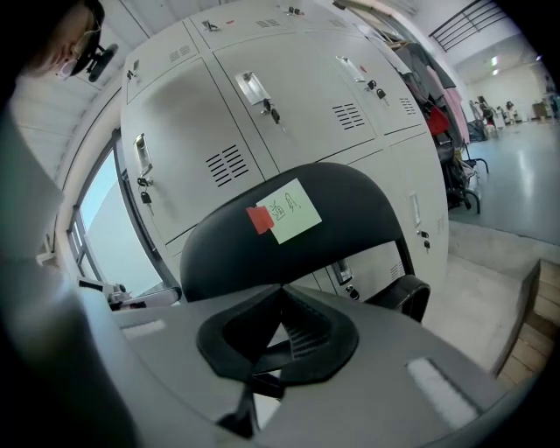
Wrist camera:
> What is the direct line distance between the spot at (177,251) and the spot at (189,122), in inches?
~10.7in
> please estimate depth for the spot at (177,251)
I need it in inches.
~9.1in
> Less than 5in from the camera: is that where the spot at (222,114) is? (yes/no)
No
> i need the depth for the spot at (189,122)
I need it in inches.
~7.9in
> Give me the range from the camera to the spot at (166,229). I need it in inches.
~8.8in
> Give me the depth of the spot at (251,108). I need it in inches.
~8.3in
> What distance is the spot at (262,121) from the camera at, in inches?
~8.6in
